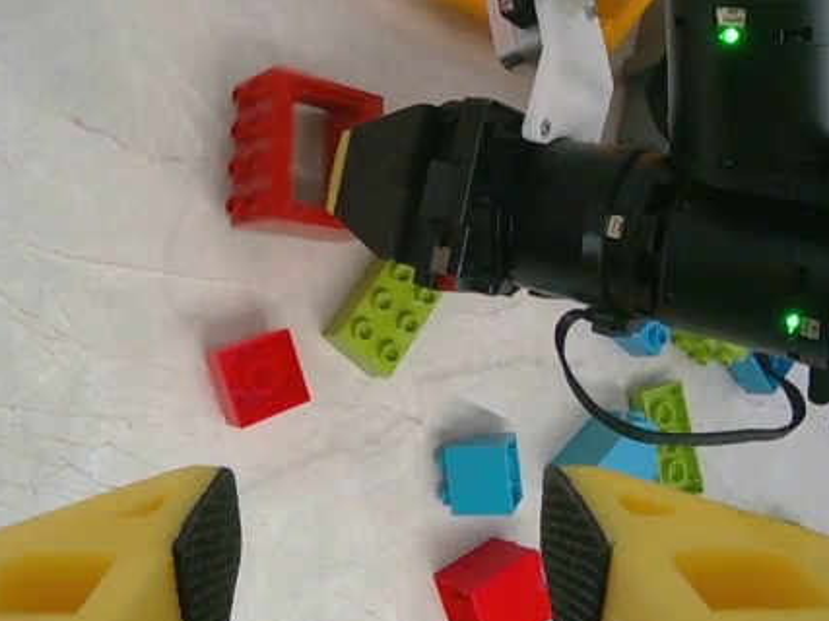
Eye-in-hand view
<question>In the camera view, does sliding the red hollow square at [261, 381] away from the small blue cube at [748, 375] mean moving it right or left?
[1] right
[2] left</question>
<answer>2</answer>
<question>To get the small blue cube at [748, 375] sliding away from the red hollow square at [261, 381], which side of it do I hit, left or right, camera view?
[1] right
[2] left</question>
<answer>2</answer>
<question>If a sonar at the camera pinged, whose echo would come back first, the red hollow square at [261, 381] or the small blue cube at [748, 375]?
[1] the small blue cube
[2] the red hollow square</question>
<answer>2</answer>
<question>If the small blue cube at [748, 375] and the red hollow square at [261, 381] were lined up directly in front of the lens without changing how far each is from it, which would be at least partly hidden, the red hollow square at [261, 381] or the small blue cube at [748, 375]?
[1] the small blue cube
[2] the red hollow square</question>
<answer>1</answer>
